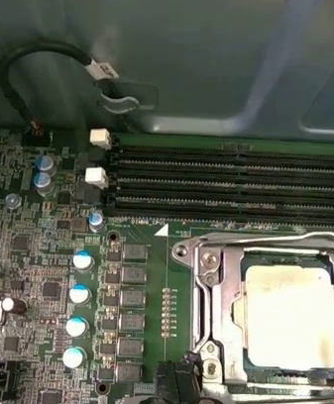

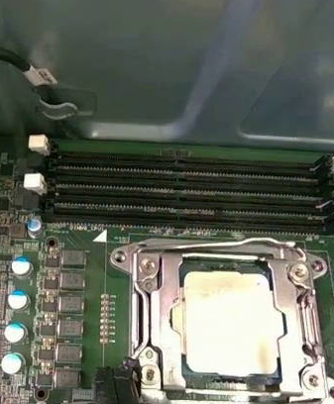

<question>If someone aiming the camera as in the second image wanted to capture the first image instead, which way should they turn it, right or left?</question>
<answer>left</answer>
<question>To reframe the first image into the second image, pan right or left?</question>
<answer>right</answer>
